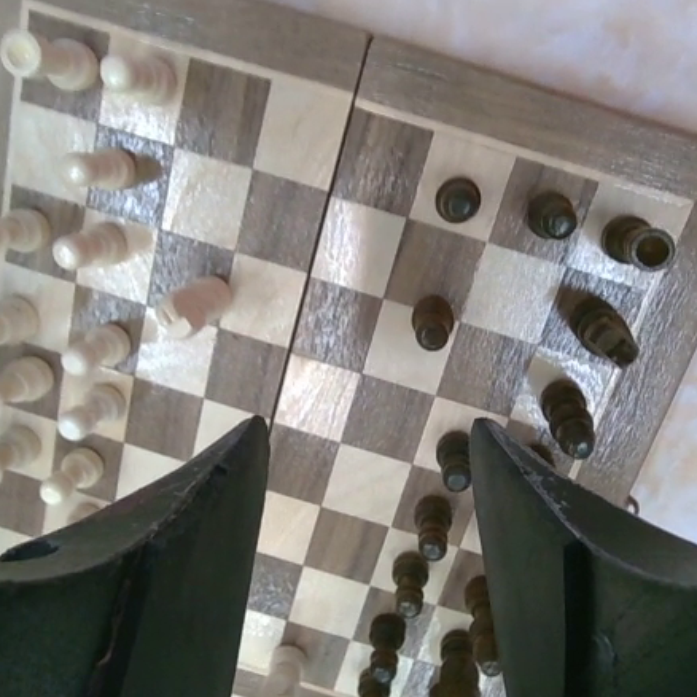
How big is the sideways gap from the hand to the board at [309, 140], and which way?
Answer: Left by 2.2 cm.
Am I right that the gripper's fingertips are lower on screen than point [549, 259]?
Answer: Yes.
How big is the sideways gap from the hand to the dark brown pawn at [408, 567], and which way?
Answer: Right by 1.3 cm.
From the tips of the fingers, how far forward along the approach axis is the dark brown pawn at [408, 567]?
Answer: 1.5 cm.
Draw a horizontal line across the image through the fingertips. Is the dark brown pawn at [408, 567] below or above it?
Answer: Below.
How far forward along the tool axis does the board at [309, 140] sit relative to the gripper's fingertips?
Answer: 11.5 cm.
